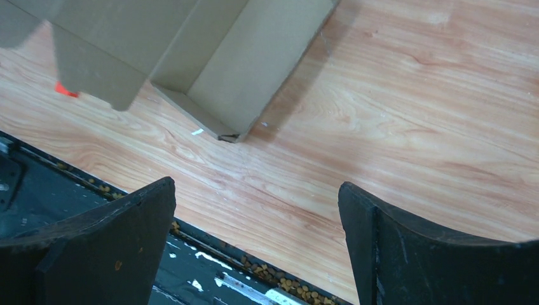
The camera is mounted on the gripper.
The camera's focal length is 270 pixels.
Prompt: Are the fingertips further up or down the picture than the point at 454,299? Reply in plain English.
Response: In the picture, the fingertips appear further up.

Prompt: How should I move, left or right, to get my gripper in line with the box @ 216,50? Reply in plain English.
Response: Pretty sure it's left.

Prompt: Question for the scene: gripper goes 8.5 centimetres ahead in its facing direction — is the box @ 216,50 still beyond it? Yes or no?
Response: Yes.

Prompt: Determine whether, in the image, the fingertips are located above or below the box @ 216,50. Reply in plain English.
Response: In the image, the fingertips are below the box @ 216,50.

